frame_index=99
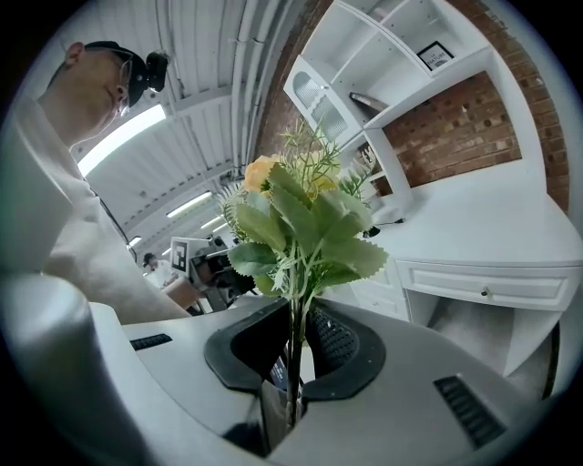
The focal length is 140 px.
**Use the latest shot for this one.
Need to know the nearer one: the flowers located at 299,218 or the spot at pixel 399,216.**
flowers located at 299,218

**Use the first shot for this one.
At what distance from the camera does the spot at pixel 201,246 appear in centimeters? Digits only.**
23.5

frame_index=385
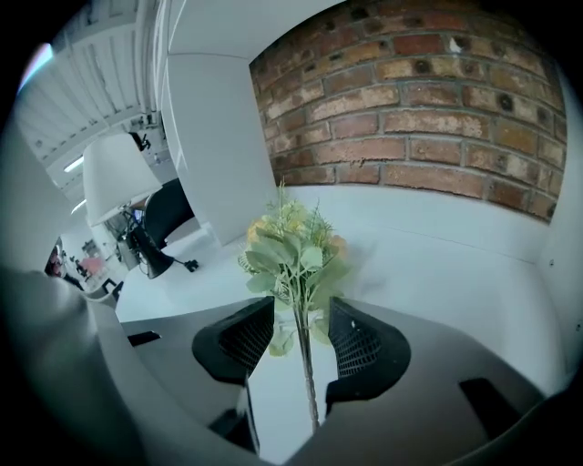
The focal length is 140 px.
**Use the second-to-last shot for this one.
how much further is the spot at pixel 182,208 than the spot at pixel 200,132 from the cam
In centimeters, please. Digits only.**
102.6

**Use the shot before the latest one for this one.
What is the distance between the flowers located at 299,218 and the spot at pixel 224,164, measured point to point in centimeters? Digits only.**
352.8

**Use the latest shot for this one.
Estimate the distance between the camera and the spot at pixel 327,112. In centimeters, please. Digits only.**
28.1

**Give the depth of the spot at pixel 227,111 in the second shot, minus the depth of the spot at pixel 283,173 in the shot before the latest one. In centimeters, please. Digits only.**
15.9

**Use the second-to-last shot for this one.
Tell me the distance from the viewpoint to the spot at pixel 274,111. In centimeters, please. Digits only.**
140.5

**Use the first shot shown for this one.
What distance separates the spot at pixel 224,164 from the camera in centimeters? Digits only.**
280.3

